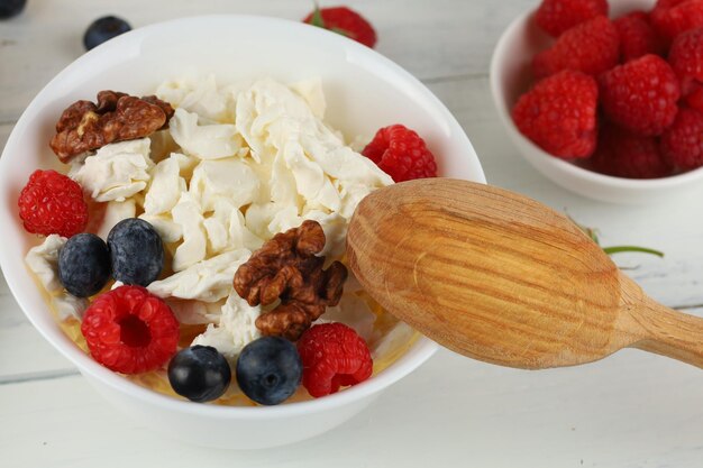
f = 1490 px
Confirm or deny: the raspberry at (130,330) is wider than 0.05 m. True or false?

False

To grasp the blueberry at (135,251), what opening width is needed?

0.016 m

The walnut half at (108,122) — real length?

0.029 m

How far is the walnut half at (108,122) from the raspberry at (130,330)?

0.053 m

